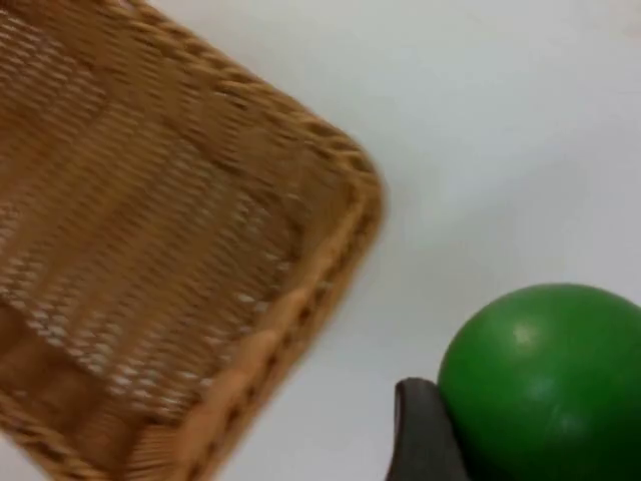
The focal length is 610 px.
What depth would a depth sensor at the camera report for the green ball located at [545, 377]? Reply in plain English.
Close to 10.0 centimeters.
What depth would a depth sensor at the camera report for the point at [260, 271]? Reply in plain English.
Close to 40.7 centimeters.
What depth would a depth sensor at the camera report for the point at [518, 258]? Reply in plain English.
Close to 41.1 centimeters.
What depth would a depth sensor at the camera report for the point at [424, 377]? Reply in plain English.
Close to 39.0 centimeters.
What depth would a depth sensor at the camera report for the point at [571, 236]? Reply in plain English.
Close to 41.5 centimeters.
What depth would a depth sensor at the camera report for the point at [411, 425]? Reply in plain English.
Close to 9.7 centimeters.
